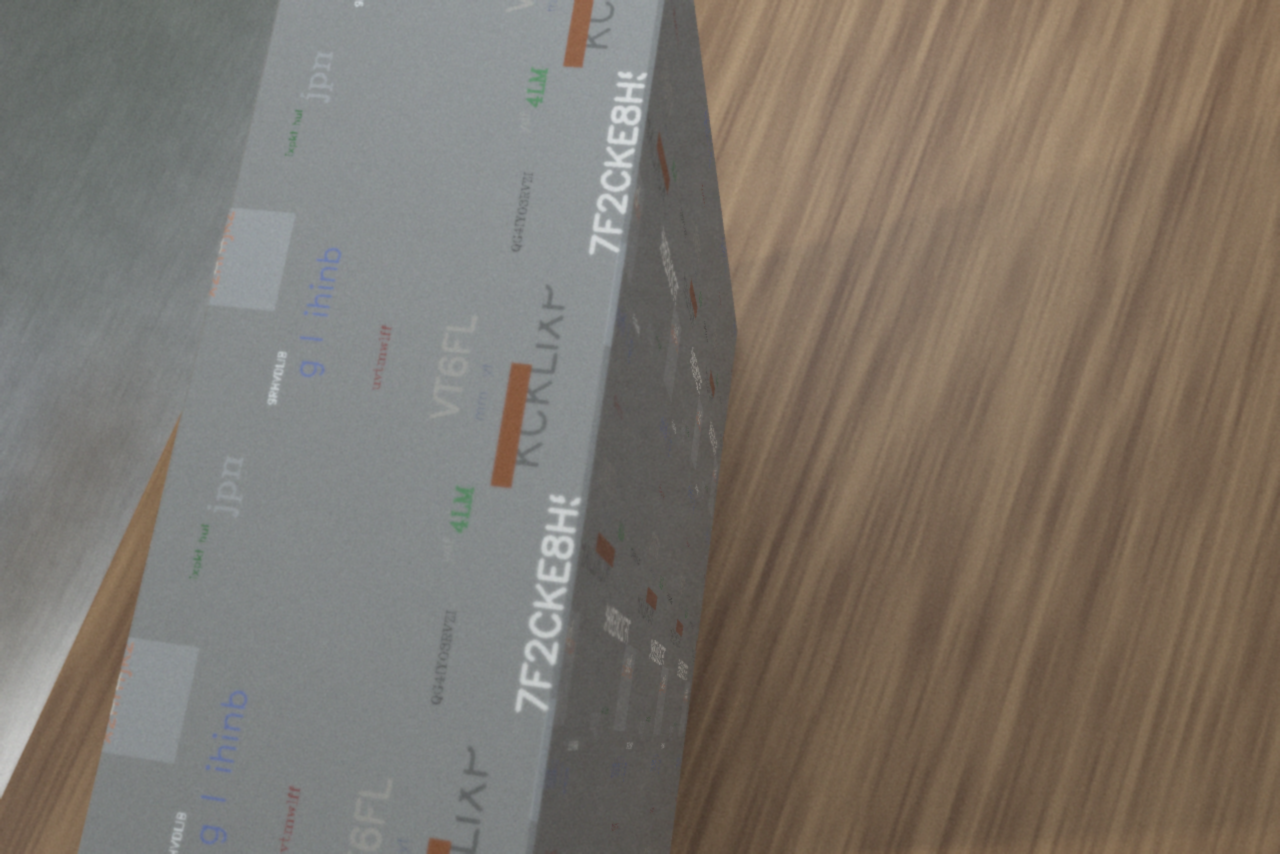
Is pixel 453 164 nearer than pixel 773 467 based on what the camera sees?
Yes

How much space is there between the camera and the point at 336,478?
17.6 centimetres

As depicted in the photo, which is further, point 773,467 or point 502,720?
point 773,467

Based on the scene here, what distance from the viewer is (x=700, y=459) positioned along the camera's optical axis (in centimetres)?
32.2

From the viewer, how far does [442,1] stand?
0.633ft

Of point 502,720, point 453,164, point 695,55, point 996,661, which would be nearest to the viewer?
point 502,720

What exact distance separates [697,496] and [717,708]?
79 millimetres

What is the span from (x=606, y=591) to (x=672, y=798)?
0.563ft

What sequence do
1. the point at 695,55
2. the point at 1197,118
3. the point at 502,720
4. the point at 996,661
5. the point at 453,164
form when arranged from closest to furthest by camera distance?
1. the point at 502,720
2. the point at 453,164
3. the point at 695,55
4. the point at 996,661
5. the point at 1197,118

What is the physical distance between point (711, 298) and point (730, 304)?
0.181ft

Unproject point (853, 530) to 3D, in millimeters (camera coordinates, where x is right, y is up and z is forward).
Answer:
(65, -31, 377)

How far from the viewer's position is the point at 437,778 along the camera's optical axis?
0.163 metres

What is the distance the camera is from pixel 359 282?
18.3cm

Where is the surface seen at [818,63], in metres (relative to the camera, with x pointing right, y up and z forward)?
(0.060, 0.122, 0.417)

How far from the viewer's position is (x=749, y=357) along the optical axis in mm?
394

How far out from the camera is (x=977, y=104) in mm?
406

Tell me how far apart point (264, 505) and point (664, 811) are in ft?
0.617

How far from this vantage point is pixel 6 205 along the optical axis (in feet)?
3.749

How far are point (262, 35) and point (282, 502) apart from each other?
1092 mm

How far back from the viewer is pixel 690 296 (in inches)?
10.34

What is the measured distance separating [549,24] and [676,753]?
0.219m

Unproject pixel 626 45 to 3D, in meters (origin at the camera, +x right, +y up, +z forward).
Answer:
(-0.002, 0.058, 0.187)
